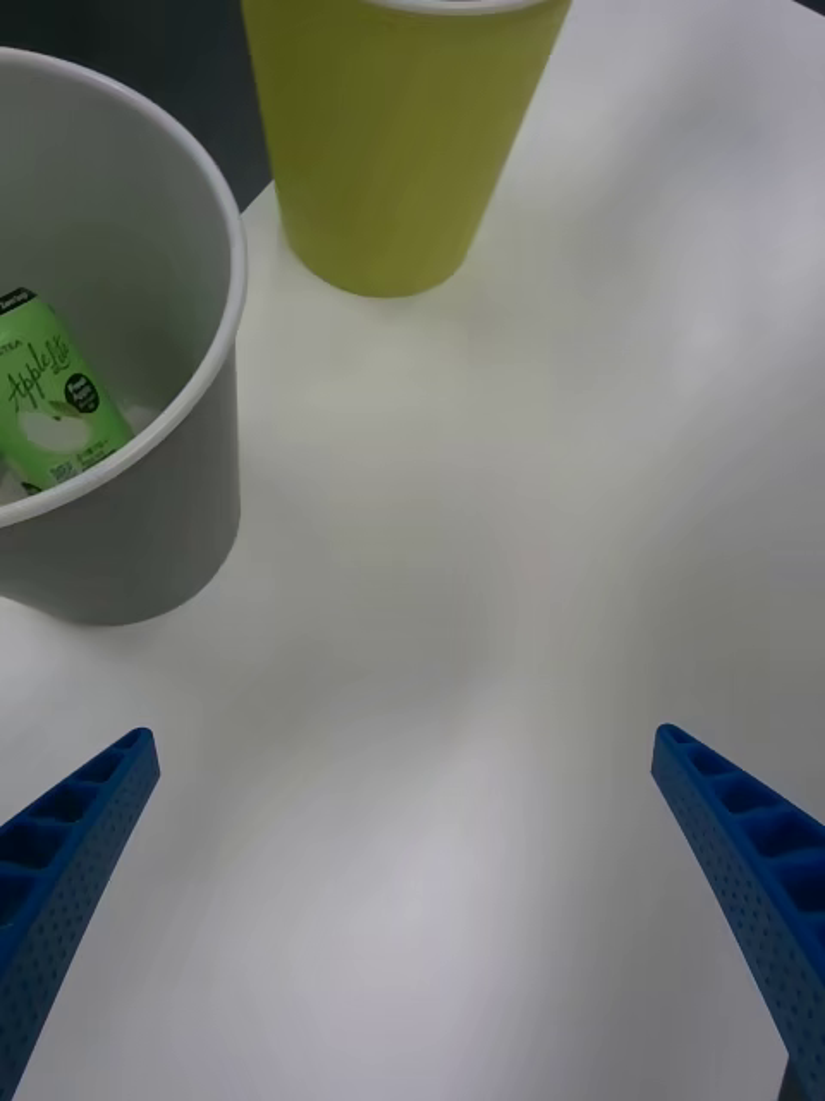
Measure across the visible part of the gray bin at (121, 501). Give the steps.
Actual size ≈ 27.1 cm
Opposite edges: (123, 86), (123, 623)
Apparent size = 623 − 86 = 537 px
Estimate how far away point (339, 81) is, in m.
0.353
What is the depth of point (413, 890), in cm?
39.2
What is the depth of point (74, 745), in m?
0.398
